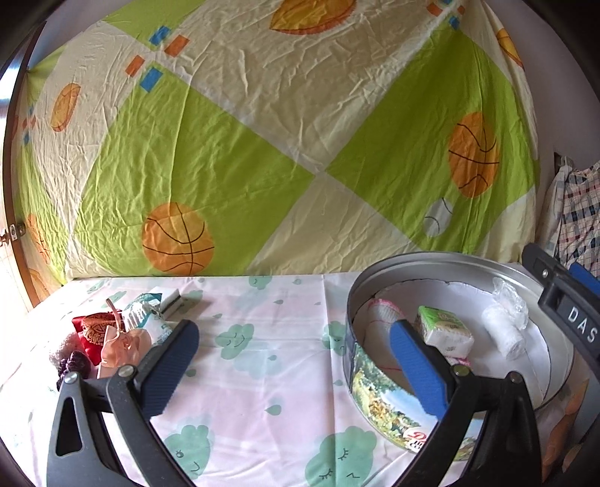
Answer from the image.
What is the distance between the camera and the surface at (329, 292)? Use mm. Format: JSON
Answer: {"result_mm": 337}
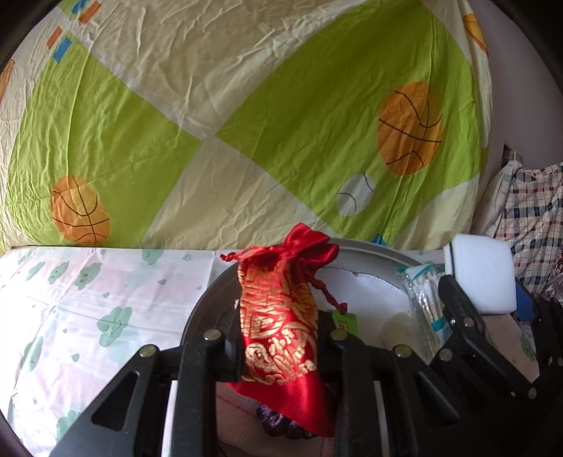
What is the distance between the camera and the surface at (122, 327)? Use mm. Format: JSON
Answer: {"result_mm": 186}
